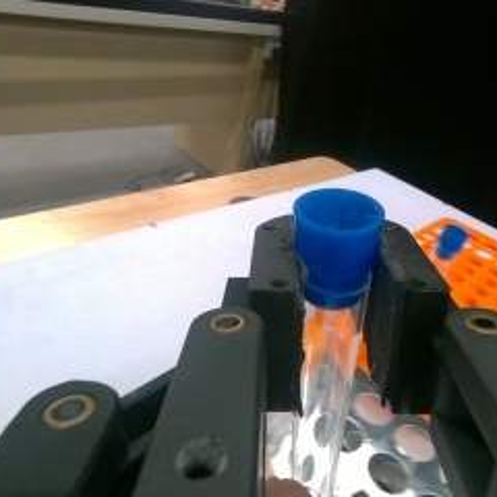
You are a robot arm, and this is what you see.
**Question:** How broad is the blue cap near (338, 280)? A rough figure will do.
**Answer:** 0.02 m.

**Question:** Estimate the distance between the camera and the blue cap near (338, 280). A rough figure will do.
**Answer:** 0.10 m.

